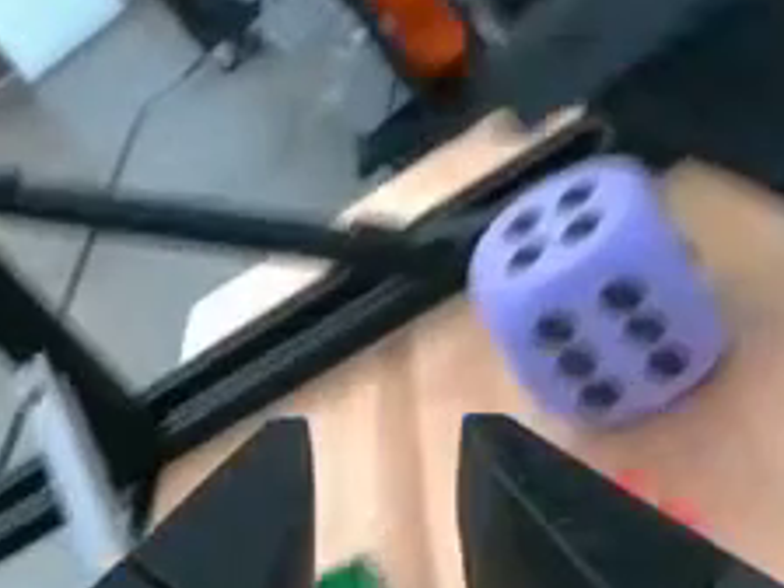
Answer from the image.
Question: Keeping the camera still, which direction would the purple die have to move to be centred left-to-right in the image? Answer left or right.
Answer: left

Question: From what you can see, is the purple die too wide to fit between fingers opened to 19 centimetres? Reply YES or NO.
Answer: NO

